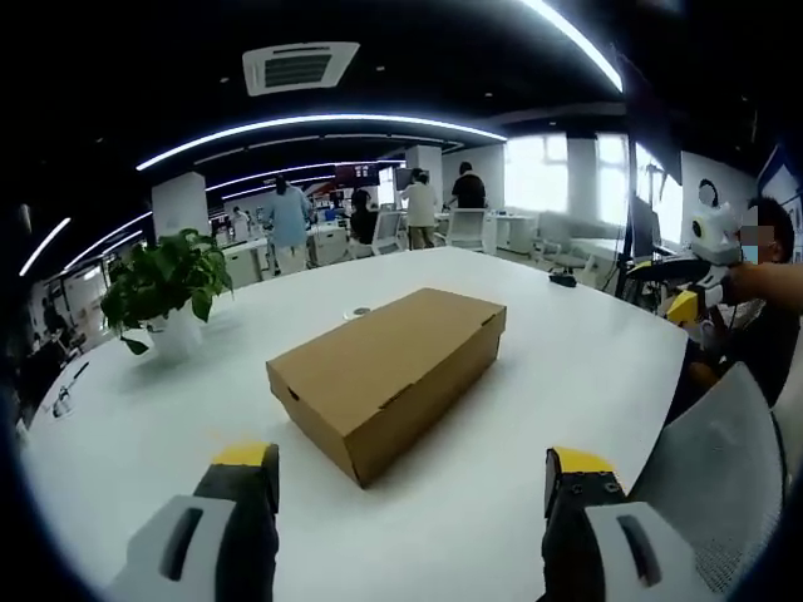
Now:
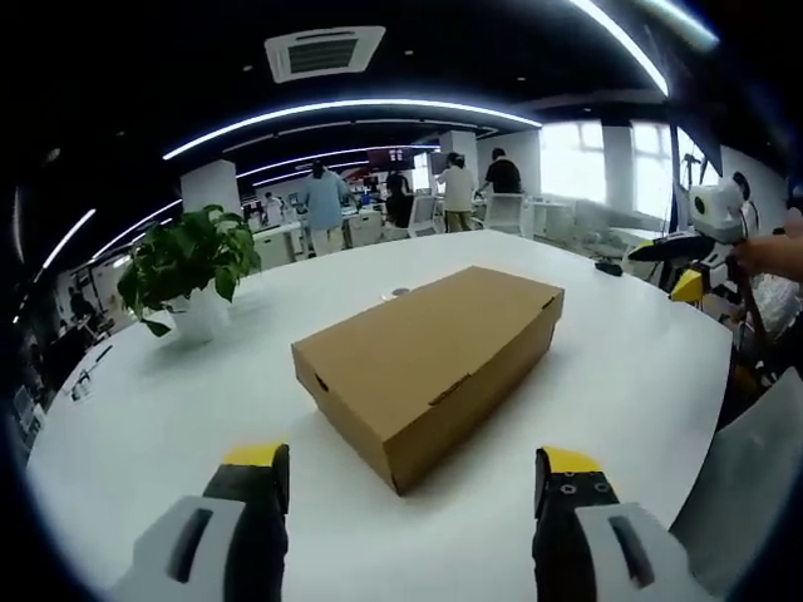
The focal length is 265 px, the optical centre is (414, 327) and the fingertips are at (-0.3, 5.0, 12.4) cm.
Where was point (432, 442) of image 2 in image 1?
[385, 440]
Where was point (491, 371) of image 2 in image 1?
[433, 381]
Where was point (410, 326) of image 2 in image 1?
[367, 345]
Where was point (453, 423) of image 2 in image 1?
[401, 426]
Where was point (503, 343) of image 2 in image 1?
[443, 356]
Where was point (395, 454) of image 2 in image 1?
[354, 449]
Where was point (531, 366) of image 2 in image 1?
[479, 374]
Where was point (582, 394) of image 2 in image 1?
[524, 397]
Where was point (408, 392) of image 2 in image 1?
[364, 398]
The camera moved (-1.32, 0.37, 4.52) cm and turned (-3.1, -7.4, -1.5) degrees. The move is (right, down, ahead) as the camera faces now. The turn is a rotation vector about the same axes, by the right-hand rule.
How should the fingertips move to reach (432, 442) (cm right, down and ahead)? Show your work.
Match in image 1: (385, 440)
Lens distortion: too large to triangulate
Estimated depth ≈ 18.9 cm
Right of the camera ≈ 1.4 cm
Down from the camera ≈ 8.7 cm
Offset = (right, down, depth) − fingertips = (1.4, 8.7, 18.9) − (-0.3, 5.0, 12.4) = (1.7, 3.7, 6.5) cm
Between the fingers? no
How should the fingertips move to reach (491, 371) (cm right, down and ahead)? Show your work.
Match in image 1: (433, 381)
Lens distortion: too large to triangulate
Estimated depth ≈ 21.4 cm
Right of the camera ≈ 6.5 cm
Down from the camera ≈ 3.7 cm
Offset = (right, down, depth) − fingertips = (6.5, 3.7, 21.4) − (-0.3, 5.0, 12.4) = (6.8, -1.3, 9.0) cm
Between the fingers? no
